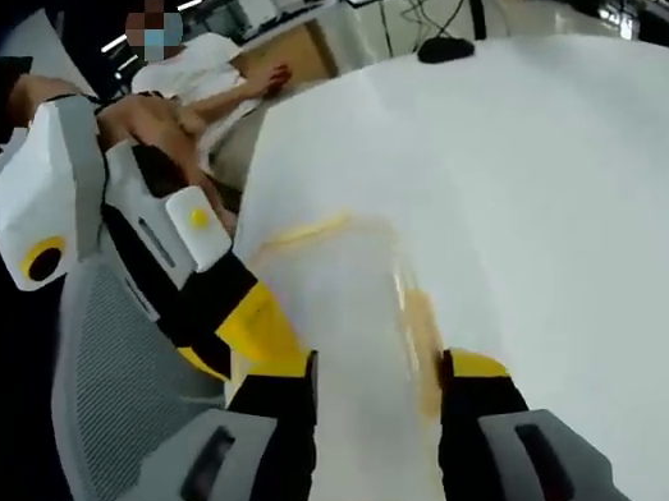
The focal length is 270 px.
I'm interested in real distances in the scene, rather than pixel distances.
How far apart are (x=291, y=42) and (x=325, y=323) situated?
1832 millimetres

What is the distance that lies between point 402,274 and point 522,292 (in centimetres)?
9.4

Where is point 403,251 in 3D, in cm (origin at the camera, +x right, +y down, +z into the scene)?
(5.6, 0.1, 21.5)

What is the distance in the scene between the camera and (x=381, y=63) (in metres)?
0.40

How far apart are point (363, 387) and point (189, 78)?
0.97 meters

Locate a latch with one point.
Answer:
(421, 334)

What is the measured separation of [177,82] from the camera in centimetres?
64.1

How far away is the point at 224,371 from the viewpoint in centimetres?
14.9

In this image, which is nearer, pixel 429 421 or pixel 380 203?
pixel 429 421

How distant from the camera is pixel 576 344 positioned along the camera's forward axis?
12.1 cm

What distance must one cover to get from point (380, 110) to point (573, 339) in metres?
0.34

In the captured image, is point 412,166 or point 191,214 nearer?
point 191,214

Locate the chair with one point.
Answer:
(119, 409)

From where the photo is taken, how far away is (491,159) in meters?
0.22

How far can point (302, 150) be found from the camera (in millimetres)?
347

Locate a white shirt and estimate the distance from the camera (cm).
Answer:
(195, 63), 67.3 cm

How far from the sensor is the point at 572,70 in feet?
0.71

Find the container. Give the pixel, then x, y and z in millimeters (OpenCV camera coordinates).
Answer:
(349, 346), at (10, 74, 198)

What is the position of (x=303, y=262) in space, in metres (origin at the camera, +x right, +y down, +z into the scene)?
(-0.029, 0.012, 0.255)

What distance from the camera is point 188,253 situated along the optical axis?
0.09 meters
